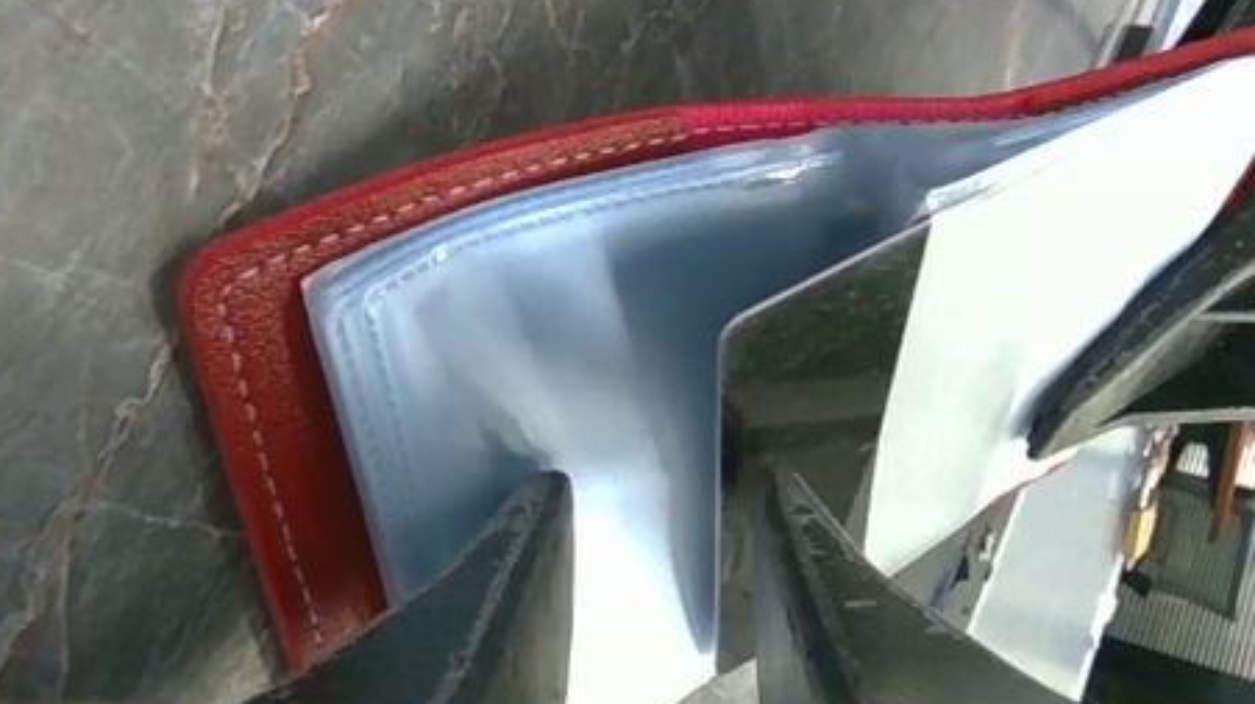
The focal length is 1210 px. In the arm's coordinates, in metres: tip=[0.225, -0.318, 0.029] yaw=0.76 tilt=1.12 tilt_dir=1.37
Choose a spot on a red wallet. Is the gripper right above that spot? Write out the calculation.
Red wallet: pixel (240, 313)
Spot straight below the gripper: (634, 487)
Offset right in the image ~ -0.043 m
Offset up in the image ~ 0.033 m
Image right, in the arm's axes = (cos(yaw), sin(yaw)) = (cos(0.76), sin(0.76)) = (0.725, 0.689)
Image up, in the arm's axes = (-sin(yaw), cos(yaw)) = (-0.689, 0.725)
Move = offset right * image right + offset up * image up = -0.043 * (0.725, 0.689) + 0.033 * (-0.689, 0.725) = (-0.054, -0.006) m
Target = tip + move = (0.225, -0.318) + (-0.054, -0.006) = (0.171, -0.324) m
Distance to move = sqrt((-0.054)**2 + (-0.006)**2) = 0.054 m
Lined up (within 0.02 m)? 0.054 >= 0.02, so no
